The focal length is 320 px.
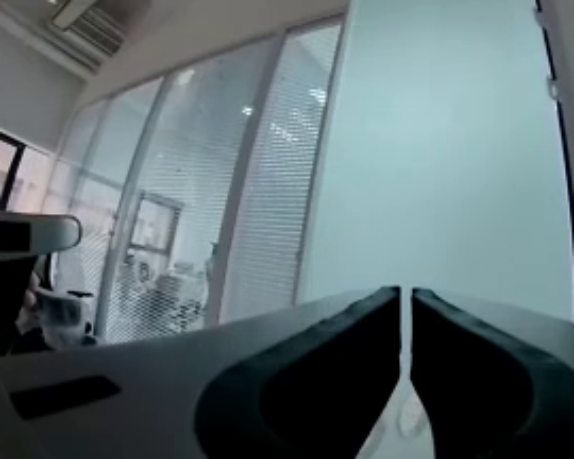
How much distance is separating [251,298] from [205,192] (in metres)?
0.629

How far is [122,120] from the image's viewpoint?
2802 millimetres

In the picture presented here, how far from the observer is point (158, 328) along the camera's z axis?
1.834 meters

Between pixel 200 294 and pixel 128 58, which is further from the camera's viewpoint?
pixel 128 58

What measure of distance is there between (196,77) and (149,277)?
128.0 cm

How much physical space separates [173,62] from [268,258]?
193.1cm

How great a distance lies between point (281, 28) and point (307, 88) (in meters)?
0.537

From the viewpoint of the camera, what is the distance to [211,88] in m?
1.962

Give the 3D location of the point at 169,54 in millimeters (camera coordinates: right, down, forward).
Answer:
(-1073, -1367, 2535)

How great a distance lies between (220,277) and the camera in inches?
61.10

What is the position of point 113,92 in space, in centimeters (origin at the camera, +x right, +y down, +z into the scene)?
(-184.9, -125.4, 317.7)

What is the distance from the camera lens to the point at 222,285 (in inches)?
60.42

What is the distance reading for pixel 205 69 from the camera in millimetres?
2084

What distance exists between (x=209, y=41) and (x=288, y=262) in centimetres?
175.2

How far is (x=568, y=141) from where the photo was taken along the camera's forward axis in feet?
2.248

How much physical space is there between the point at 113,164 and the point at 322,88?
202.9 cm

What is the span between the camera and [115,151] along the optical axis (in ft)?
8.894

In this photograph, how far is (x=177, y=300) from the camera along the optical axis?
1752 millimetres

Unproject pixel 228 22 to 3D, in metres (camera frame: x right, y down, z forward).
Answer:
(-0.507, -1.405, 2.064)

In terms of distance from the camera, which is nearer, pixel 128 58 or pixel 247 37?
pixel 247 37
